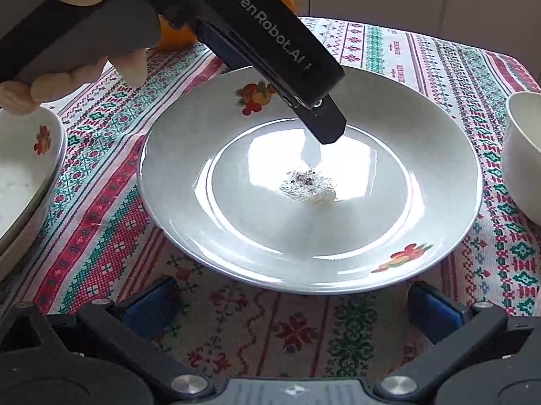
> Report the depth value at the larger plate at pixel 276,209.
189 millimeters.
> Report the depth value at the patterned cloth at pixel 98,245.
170 millimeters.
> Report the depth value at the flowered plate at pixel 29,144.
201 millimeters.
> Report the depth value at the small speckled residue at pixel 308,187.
199 millimeters.
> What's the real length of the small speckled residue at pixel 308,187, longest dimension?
31 millimeters.
